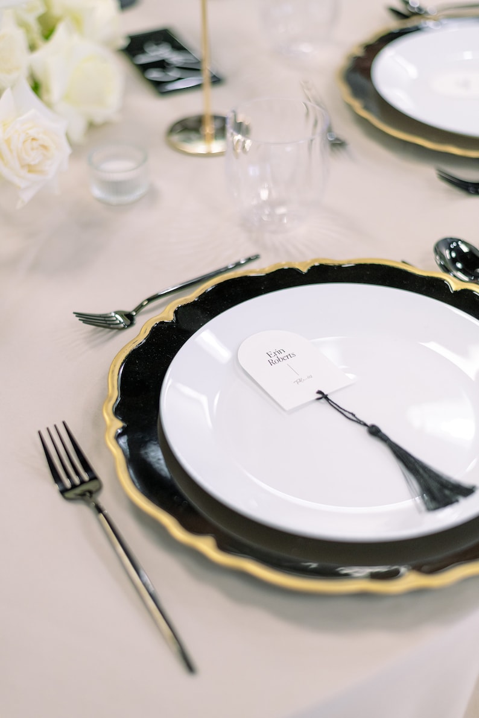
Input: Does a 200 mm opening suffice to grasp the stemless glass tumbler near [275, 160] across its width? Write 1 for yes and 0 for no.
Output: 1
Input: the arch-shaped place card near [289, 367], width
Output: 46 mm.
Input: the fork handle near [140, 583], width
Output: 9 mm.
